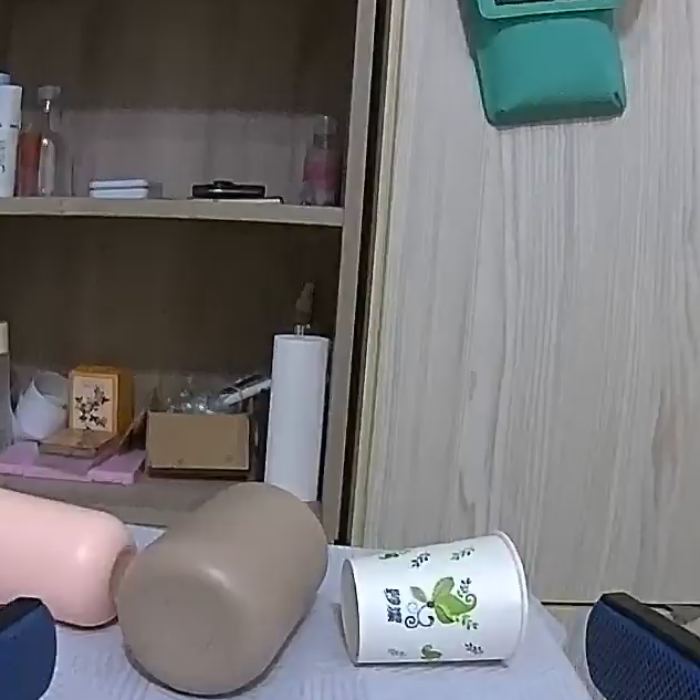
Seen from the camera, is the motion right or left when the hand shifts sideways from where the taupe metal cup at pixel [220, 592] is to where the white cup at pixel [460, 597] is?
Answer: right
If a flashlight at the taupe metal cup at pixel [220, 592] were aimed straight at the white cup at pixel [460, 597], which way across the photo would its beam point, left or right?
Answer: right
